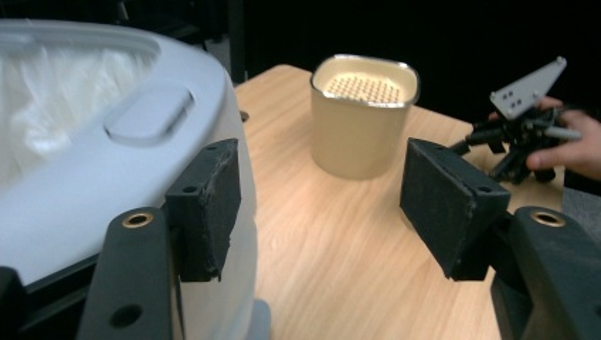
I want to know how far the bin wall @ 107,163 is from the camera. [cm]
9.1 centimetres from the camera.
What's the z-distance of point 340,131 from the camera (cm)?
40.7 centimetres or so.
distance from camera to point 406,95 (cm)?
Maybe 42.9 centimetres.
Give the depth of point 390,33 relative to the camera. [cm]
113.2 centimetres or so.
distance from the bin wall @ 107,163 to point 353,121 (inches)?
Roughly 13.0 inches in a straight line.
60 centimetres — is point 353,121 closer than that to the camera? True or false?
true
